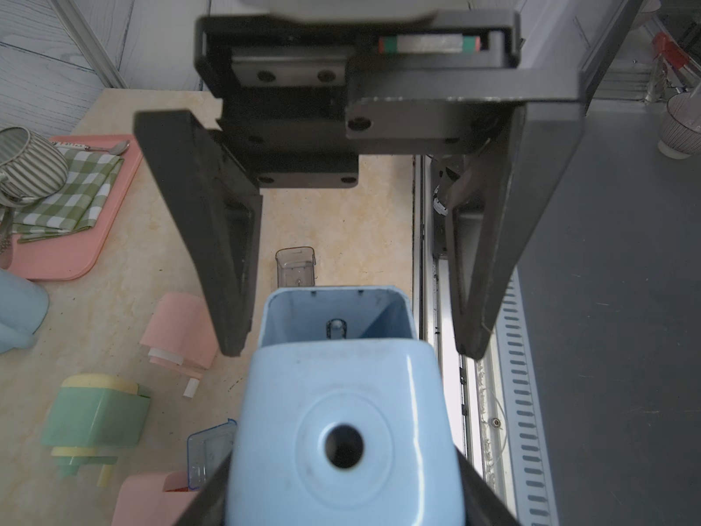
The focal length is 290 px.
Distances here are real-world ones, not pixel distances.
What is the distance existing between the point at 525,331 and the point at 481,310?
0.336 meters

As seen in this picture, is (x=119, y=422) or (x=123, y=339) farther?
(x=123, y=339)

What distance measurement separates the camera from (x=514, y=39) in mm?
87

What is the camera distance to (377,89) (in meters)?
0.085

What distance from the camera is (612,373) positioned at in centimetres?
35.9

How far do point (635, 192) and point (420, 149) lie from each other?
1.904 ft

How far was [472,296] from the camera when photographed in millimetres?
110

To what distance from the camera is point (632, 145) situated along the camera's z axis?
0.555 m

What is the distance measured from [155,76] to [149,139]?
76.9cm

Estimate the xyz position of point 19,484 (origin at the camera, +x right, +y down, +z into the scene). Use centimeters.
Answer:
(-36.0, 22.3, 28.9)

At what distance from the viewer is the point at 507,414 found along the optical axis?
1.087ft

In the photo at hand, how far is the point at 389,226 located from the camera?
0.466 m

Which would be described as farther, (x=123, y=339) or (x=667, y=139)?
(x=667, y=139)

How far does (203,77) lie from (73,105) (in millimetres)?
764

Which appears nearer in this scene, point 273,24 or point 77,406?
point 273,24

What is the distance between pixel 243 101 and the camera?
4.26 inches

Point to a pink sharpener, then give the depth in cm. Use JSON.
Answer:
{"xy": [146, 498], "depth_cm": 24.4}

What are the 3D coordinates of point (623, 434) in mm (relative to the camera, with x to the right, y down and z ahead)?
(293, 173, 322)
